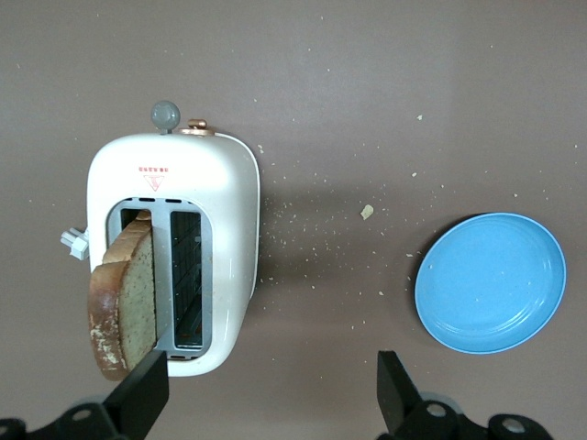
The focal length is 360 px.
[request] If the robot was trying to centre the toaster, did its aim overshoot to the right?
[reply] yes
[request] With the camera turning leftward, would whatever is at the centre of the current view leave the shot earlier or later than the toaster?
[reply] earlier
